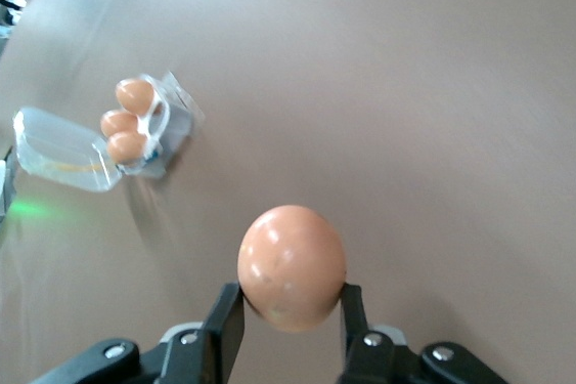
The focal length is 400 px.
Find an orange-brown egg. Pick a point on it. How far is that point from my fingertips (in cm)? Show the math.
Where the fingertips would meet: pixel (293, 307), depth ≈ 16.4 cm
Orange-brown egg: pixel (127, 143), depth ≈ 43.4 cm
Forward = object depth - fingertip depth = 43.4 - 16.4 = 27.0 cm
Right of the fingertips ≈ -20.1 cm
Down from the fingertips ≈ -8.1 cm
Distance = √(forward² + right² + down²) = √(27.0² + (-20.1)² + (-8.1)²) = 34.6 cm
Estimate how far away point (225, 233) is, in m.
0.364
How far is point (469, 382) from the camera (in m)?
0.096
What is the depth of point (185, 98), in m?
0.468
